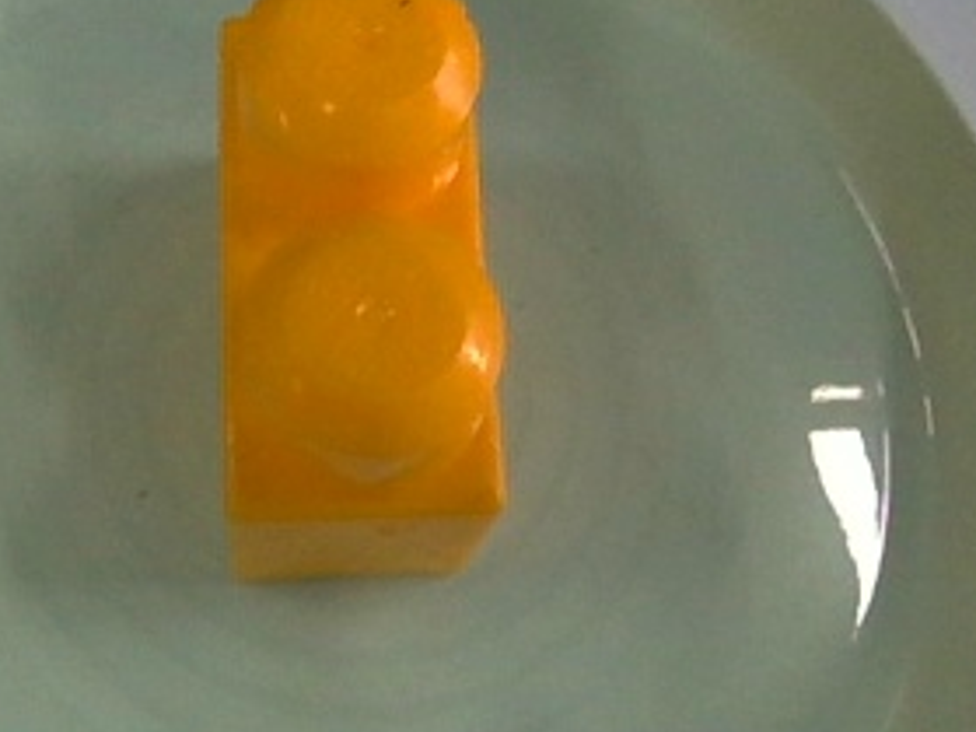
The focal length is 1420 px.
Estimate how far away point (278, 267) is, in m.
0.147
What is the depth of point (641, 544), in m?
0.195
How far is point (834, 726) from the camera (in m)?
0.189
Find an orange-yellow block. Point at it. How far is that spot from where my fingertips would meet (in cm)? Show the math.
Where the fingertips would meet: at (510, 674), depth ≈ 10.0 cm
Orange-yellow block: at (358, 271), depth ≈ 14.5 cm
Ahead = object depth − fingertip depth = 14.5 − 10.0 = 4.5 cm
Right of the fingertips ≈ -1.2 cm
Down from the fingertips ≈ -3.1 cm
Distance = √(ahead² + right² + down²) = √(4.5² + (-1.2)² + (-3.1)²) = 5.6 cm
